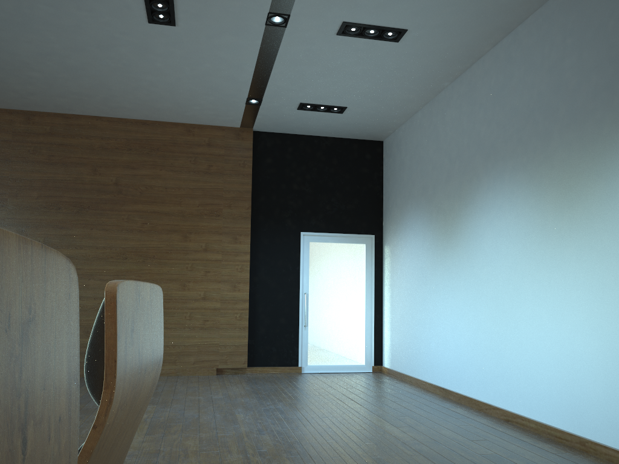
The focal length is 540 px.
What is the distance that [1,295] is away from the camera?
262 millimetres

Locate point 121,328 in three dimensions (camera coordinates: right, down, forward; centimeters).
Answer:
(-31, 12, 88)

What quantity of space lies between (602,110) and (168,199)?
5755 mm

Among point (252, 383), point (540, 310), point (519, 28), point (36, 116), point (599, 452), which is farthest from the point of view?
point (36, 116)

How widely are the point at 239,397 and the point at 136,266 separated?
9.07 ft

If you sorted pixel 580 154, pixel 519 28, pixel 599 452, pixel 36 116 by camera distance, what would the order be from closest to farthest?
1. pixel 599 452
2. pixel 580 154
3. pixel 519 28
4. pixel 36 116

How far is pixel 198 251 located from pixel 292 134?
7.73 ft

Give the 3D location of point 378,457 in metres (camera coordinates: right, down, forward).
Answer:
(0.48, 1.42, 3.77)

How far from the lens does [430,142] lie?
22.8 ft

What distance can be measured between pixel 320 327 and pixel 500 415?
3.61m

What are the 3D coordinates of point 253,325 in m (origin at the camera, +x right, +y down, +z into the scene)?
(-0.84, 1.03, 8.05)

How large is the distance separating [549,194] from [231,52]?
3.50 meters

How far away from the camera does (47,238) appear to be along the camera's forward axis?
746cm

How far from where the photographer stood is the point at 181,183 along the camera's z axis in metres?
7.90

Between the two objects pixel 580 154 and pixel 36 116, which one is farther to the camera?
pixel 36 116

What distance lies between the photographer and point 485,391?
17.8 feet

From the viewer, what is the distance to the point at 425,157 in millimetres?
7051

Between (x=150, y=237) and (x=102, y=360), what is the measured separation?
7.18 m

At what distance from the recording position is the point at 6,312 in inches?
10.6

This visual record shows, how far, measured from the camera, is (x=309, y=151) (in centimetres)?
845

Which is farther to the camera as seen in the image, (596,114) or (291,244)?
(291,244)

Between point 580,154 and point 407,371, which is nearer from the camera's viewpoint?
point 580,154

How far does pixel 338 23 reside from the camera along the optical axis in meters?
5.06
